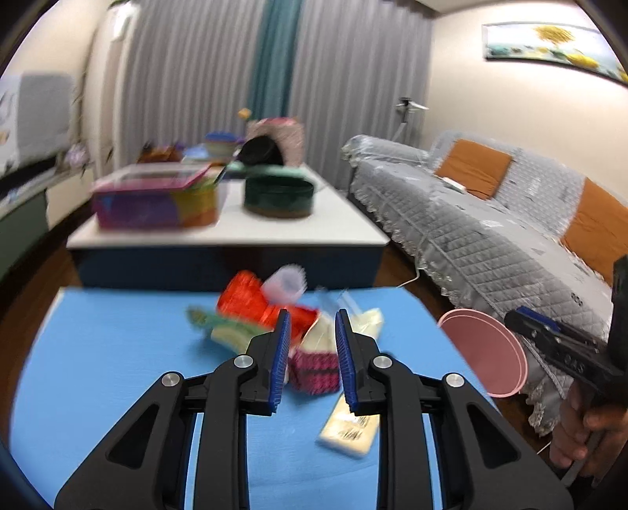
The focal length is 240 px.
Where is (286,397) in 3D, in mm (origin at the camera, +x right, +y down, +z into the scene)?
(-32, 165, 244)

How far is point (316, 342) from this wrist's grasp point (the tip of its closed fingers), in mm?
168

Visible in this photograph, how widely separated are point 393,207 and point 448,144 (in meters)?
0.957

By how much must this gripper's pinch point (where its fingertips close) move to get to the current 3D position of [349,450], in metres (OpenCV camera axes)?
(0.035, 0.155, 0.046)

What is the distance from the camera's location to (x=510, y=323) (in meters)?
0.163

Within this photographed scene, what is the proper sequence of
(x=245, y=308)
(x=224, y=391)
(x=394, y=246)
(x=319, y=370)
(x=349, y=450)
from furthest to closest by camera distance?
(x=394, y=246), (x=245, y=308), (x=319, y=370), (x=349, y=450), (x=224, y=391)

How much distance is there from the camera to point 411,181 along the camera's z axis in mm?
1133

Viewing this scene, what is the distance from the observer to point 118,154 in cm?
131.6

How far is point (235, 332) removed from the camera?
23.0 cm

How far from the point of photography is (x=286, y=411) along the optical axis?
8.98 inches

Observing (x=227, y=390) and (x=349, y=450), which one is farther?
(x=349, y=450)

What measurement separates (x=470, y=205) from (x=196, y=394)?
113.9cm

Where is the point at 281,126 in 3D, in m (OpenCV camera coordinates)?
(-0.117, -0.462, 0.772)

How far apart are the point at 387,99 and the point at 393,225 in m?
1.551

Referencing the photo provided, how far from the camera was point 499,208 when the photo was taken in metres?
1.044

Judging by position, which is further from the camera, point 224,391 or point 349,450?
point 349,450

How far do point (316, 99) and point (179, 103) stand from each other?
1208 millimetres

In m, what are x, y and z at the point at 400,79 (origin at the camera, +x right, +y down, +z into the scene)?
(0.866, -1.758, 1.828)

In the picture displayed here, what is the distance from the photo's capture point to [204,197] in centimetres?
33.7

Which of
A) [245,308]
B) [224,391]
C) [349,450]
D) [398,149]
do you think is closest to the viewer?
[224,391]

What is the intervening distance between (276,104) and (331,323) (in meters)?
1.984

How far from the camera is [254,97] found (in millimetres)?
1671

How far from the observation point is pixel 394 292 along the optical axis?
1.498 feet

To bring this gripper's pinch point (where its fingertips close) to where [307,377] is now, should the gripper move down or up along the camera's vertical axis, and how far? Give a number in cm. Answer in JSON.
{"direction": "down", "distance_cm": 9.4}

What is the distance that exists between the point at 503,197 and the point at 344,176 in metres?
1.503

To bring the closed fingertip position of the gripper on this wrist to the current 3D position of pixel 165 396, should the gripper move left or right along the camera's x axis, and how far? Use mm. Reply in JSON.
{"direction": "left", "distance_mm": 48}

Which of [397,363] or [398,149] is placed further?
[398,149]
